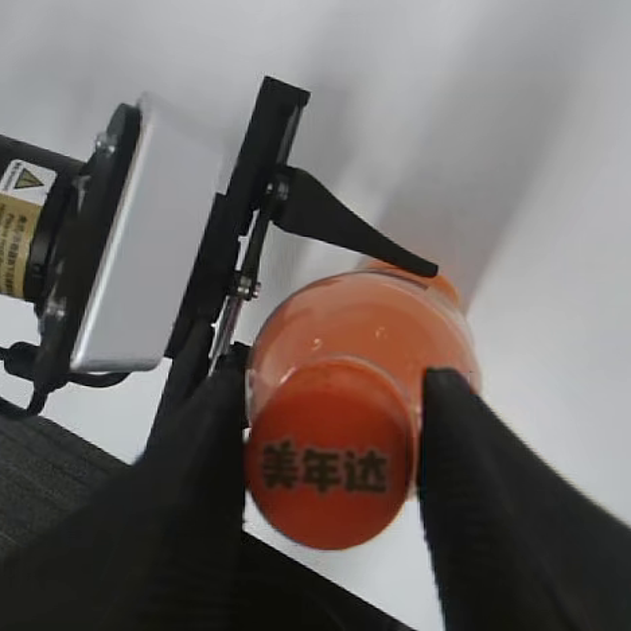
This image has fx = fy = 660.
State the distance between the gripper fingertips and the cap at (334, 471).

12 mm

